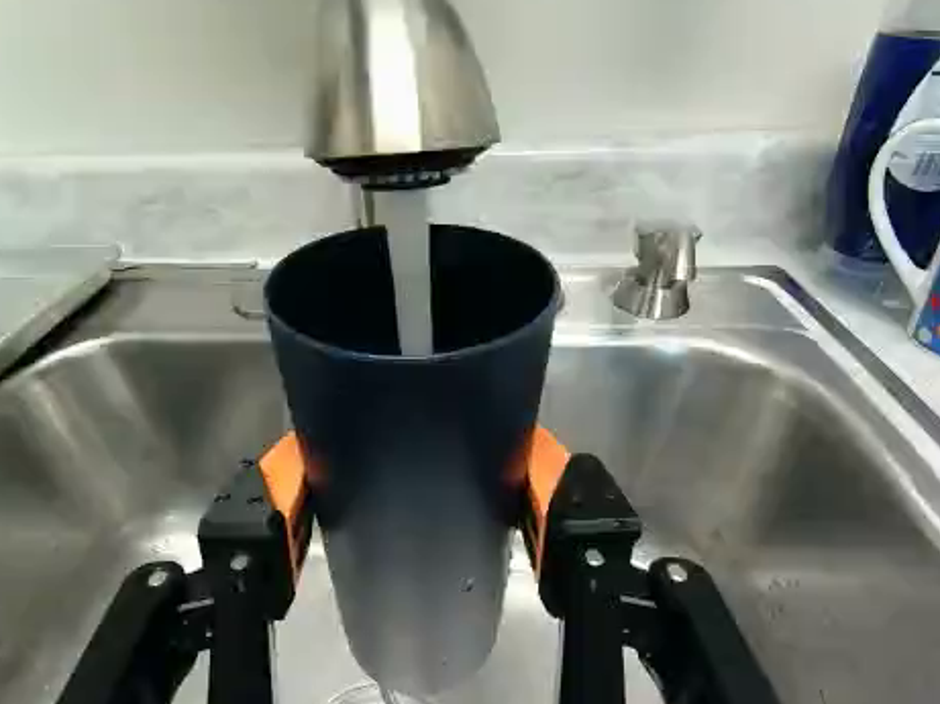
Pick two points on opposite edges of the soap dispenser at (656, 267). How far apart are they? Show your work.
Actual span ≈ 6.8 cm
Opposite edges: (647, 319), (665, 221)
Span in pixels = √((665 − 647)² + (319 − 221)²) = 100 px
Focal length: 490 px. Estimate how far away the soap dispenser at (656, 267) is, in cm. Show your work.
Distance from the camera = focal length × actual span ÷ span in pixels = 490 × 6.8 ÷ 100 = 33.3 cm
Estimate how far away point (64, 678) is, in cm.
34.8
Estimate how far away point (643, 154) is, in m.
0.385
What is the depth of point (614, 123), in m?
0.400
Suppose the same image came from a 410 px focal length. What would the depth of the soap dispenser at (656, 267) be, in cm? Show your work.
Distance from the camera = focal length × actual span ÷ span in pixels = 410 × 6.8 ÷ 100 = 27.9 cm
